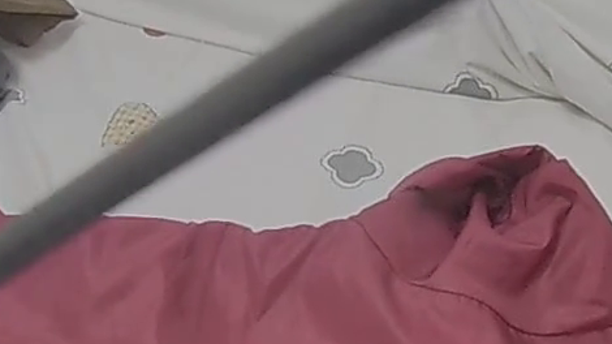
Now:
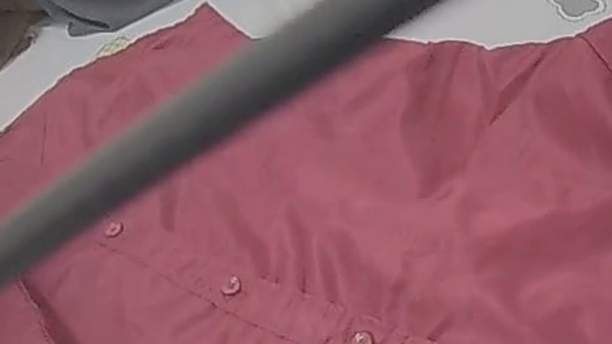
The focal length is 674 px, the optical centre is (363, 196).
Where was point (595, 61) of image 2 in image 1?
[371, 249]
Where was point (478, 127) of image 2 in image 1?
[243, 327]
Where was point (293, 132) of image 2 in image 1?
[36, 332]
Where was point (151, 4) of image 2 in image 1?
out of view
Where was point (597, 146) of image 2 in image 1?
out of view
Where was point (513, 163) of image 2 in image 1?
out of view
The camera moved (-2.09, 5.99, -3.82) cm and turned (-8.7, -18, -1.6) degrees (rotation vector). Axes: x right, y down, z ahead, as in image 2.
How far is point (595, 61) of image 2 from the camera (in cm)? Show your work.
In image 1: (371, 249)
Lens distortion: too large to triangulate
Depth ≈ 40.9 cm
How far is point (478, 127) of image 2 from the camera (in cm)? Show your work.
In image 1: (243, 327)
Lens distortion: small
Without the rotation = (243, 327) rotated by (8.7, 18, 1.6) degrees = (455, 221)
Shift in y = 221 - 127 = 94 px
Pixels from centre = 221 - 196 = 25 px
Depth = (focal length * move down - pixels from centre * move ahead) / shift = (674 * 5.99 - 25 * (-3.82)) / 94 = (4037.26 - (-95.5)) / 94 = 4132.76 / 94 = 44.0 cm
